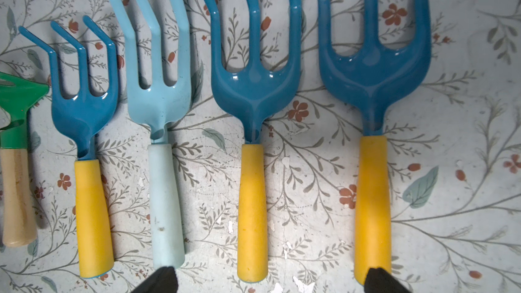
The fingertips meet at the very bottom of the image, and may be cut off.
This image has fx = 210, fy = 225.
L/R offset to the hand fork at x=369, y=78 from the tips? It comes to 0.067 metres to the right.
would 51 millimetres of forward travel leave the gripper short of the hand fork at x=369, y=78 Yes
